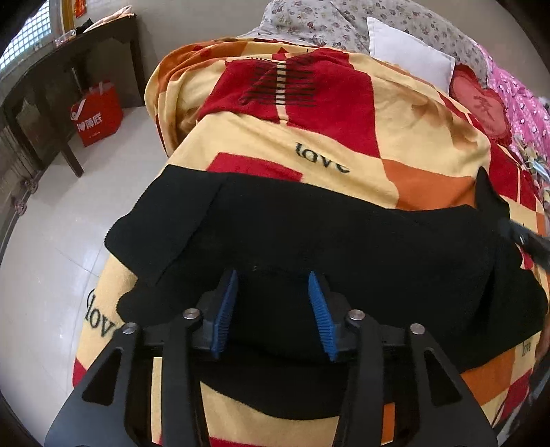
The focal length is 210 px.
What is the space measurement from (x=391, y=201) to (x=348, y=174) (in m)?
0.049

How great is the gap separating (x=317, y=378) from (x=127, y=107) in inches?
77.32

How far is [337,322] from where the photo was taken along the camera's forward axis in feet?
0.251

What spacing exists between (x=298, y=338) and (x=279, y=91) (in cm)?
28.0

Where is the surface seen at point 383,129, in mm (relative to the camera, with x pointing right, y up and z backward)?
(149, 128, -234)

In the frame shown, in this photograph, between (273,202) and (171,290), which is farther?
(273,202)

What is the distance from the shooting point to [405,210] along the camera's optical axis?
17.6 centimetres

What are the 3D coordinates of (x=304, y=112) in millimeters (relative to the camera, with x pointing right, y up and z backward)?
(40, 143, -241)

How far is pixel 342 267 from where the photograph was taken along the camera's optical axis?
0.125 metres

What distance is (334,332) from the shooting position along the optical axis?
72 millimetres

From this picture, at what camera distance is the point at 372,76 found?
22.1 cm

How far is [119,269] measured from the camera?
13.3 centimetres

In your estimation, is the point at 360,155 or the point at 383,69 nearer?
the point at 360,155

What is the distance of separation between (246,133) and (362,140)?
140mm

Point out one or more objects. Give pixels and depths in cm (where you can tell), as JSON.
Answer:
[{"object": "white pillow", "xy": [409, 51]}, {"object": "black pants", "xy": [309, 240], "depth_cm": 13.1}, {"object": "pale tiled floor", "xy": [51, 240]}, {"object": "grey flowered quilt", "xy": [326, 21]}, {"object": "fleece blanket", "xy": [343, 137], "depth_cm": 22.7}, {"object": "red heart-shaped cushion", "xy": [481, 103]}]

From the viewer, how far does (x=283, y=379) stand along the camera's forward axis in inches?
3.81

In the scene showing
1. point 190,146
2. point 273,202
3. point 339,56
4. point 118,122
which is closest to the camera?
point 273,202

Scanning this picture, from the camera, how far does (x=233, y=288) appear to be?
107 millimetres
